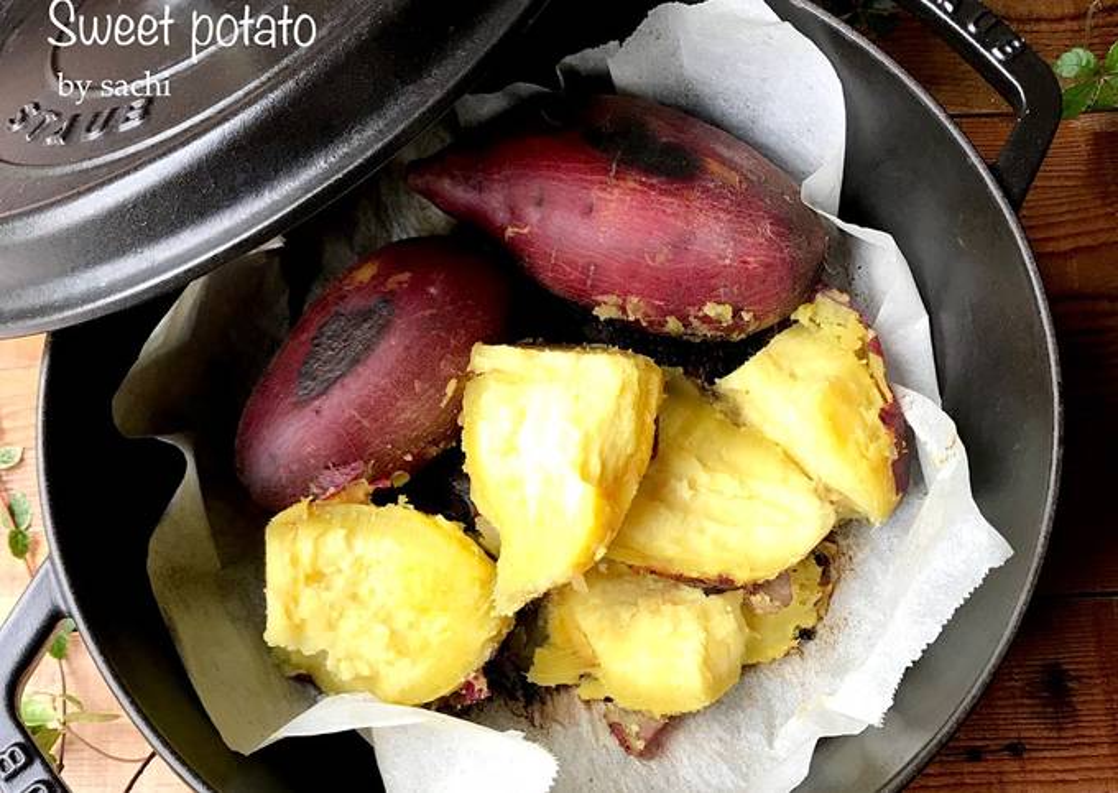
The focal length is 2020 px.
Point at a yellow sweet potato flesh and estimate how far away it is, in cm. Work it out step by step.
Location: (554, 456)
Endpoints: (518, 607), (577, 351)
Span in pixels = √((577 − 518)² + (607 − 351)²) = 263 px
Real span ≈ 6.7 cm
Distance = focal length × real span / span in pixels = 2020 × 6.7 / 263 = 51.5 cm
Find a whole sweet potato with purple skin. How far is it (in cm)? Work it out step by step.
Location: (637, 214)
Endpoints: (413, 165), (817, 270)
Span in pixels = √((817 − 413)² + (270 − 165)²) = 417 px
Real span ≈ 11.2 cm
Distance = focal length × real span / span in pixels = 2020 × 11.2 / 417 = 54.3 cm
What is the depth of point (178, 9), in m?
0.474
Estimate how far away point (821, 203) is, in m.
0.555
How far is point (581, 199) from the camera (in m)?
0.537
